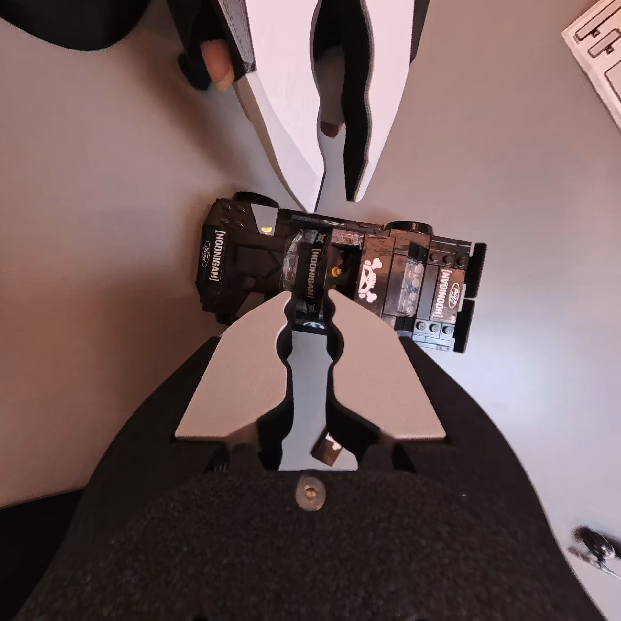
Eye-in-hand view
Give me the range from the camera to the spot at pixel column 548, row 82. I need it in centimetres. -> 16.7
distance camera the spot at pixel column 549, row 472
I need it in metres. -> 0.190
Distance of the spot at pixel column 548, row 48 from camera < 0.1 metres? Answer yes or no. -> No.
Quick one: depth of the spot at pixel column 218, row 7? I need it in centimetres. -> 7.5
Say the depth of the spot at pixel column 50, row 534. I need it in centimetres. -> 16.8
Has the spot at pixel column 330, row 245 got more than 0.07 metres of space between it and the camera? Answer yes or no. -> Yes.
